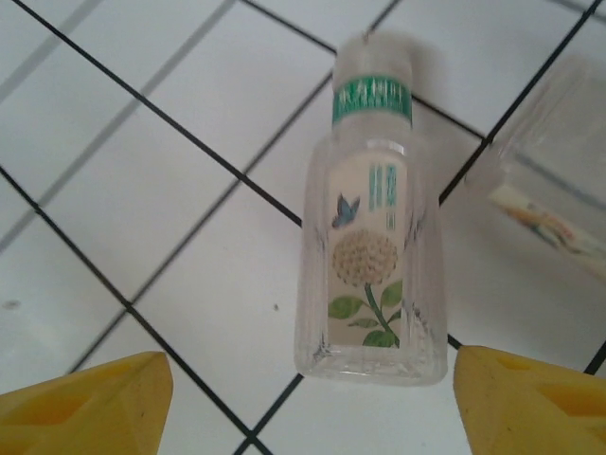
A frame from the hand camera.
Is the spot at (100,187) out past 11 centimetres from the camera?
Yes
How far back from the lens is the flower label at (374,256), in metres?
0.140 metres
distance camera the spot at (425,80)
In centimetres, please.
22.2 centimetres
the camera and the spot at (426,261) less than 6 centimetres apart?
No
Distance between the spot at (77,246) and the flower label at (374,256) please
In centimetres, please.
19.1 centimetres
